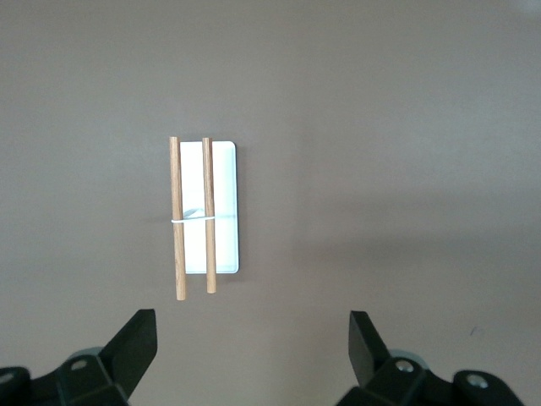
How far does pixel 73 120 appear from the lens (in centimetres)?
59.2

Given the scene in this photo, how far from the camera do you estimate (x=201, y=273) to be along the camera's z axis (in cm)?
61.9

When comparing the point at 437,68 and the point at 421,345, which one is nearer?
the point at 437,68

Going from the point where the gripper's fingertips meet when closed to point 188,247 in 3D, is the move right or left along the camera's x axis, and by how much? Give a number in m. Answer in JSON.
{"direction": "left", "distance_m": 0.147}

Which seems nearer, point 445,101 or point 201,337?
point 445,101

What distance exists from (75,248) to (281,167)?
1.367ft

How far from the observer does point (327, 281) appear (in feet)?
2.03

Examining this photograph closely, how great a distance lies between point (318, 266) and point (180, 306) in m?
0.27

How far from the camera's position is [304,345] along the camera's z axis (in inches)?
24.87

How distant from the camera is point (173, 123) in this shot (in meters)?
0.59

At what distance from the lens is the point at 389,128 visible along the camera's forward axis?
23.17 inches

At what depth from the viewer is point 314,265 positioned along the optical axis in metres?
0.61

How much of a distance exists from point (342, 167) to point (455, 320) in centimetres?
36.7

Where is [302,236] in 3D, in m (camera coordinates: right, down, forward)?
(0.054, 0.055, 0.610)

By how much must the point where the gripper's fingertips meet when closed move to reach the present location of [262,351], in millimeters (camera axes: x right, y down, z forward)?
(-10, 219, 469)

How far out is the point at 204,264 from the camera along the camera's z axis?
60.9 cm

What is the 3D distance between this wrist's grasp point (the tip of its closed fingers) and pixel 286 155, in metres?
0.46

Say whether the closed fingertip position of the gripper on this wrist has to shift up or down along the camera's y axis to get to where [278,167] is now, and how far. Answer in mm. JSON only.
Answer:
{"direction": "up", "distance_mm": 133}

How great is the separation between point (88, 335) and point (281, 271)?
39.9 cm

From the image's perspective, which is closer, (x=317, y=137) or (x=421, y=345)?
(x=317, y=137)

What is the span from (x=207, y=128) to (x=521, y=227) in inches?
23.93

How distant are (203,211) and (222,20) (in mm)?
340

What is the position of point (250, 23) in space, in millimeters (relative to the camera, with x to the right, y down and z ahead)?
(-40, -322, 572)

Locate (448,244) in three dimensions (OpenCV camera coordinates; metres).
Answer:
(0.328, 0.071, 0.609)

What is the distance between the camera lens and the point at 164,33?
57.5cm
